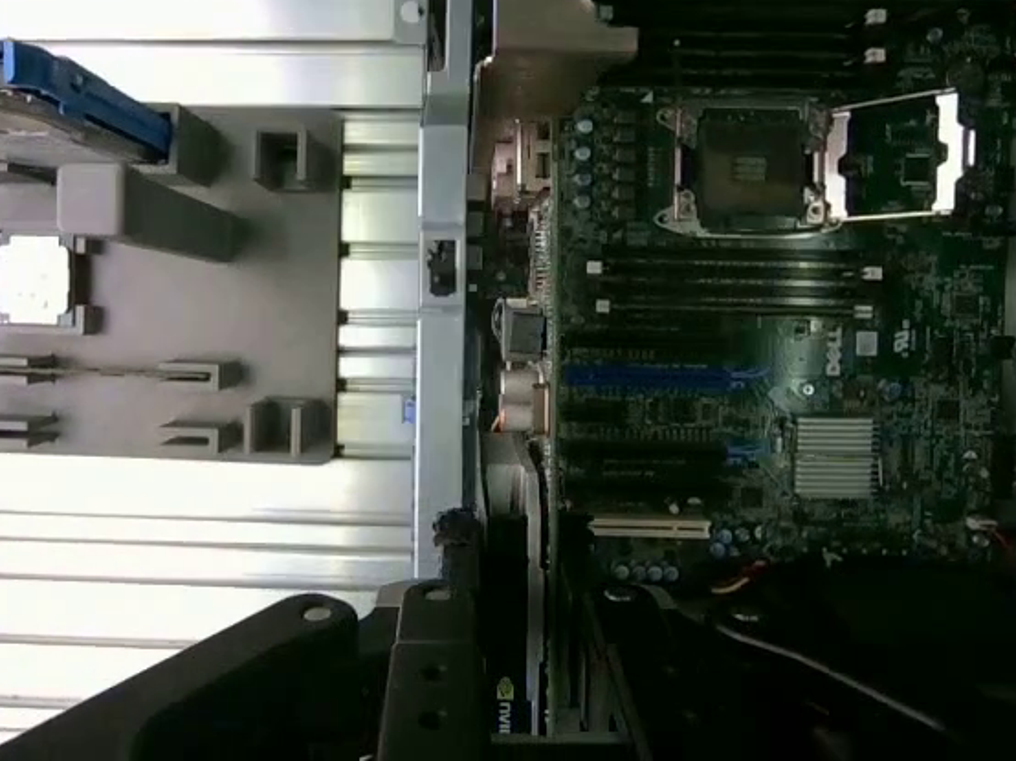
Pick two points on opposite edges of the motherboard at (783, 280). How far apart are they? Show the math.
Real size ≈ 26.2 cm
Edge pixels: (775, 86), (796, 557)
Apparent size = √((796 - 775)² + (557 - 86)²) = 471 px
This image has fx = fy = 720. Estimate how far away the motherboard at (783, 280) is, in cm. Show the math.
Distance = focal length · real size / apparent size = 720 · 26.2 / 471 = 40.1 cm
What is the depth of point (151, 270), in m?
0.42
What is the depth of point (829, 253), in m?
0.40
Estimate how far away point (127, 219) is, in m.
0.29
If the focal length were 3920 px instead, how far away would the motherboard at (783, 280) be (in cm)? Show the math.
Distance = focal length · real size / apparent size = 3920 · 26.2 / 471 = 218.1 cm
